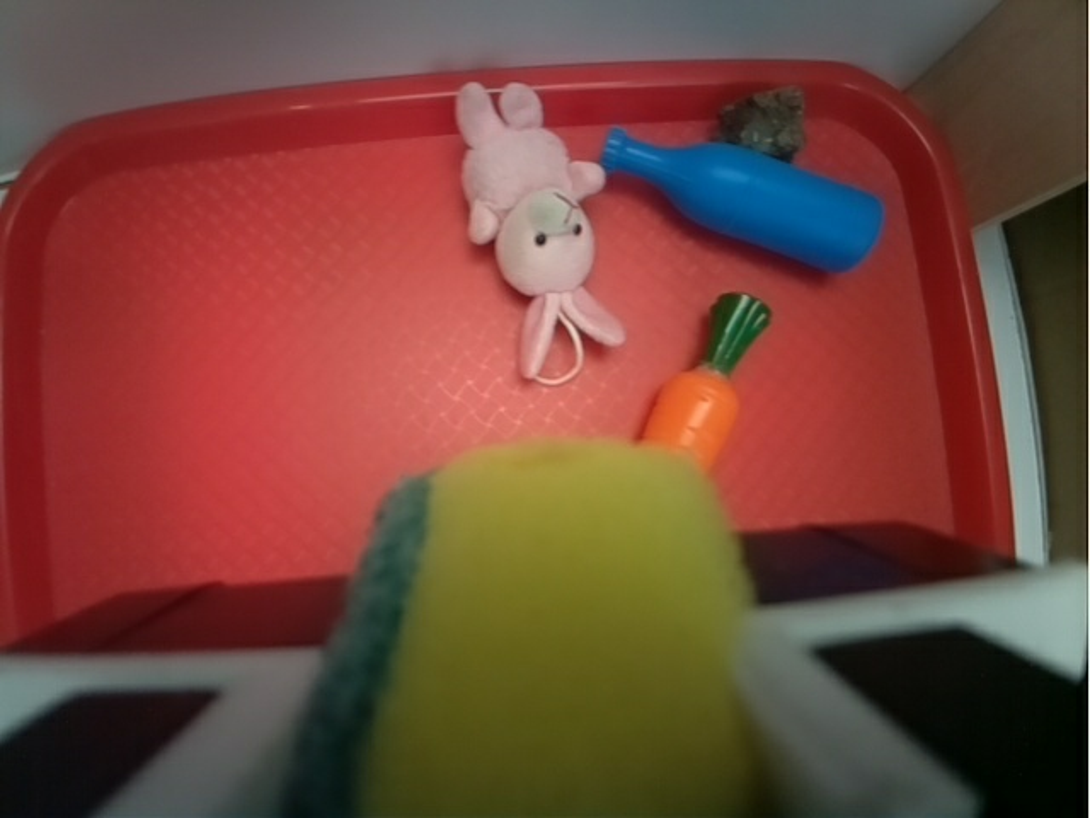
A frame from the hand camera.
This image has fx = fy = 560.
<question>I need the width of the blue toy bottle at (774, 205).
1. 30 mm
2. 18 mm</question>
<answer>1</answer>
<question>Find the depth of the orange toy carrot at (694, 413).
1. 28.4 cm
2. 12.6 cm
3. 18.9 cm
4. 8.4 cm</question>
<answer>3</answer>
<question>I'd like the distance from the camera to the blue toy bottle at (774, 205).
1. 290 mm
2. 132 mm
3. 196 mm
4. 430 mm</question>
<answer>3</answer>
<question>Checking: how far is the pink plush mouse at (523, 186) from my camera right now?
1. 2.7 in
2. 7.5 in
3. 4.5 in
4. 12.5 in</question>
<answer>2</answer>
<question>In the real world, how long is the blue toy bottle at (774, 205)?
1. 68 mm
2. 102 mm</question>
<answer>2</answer>
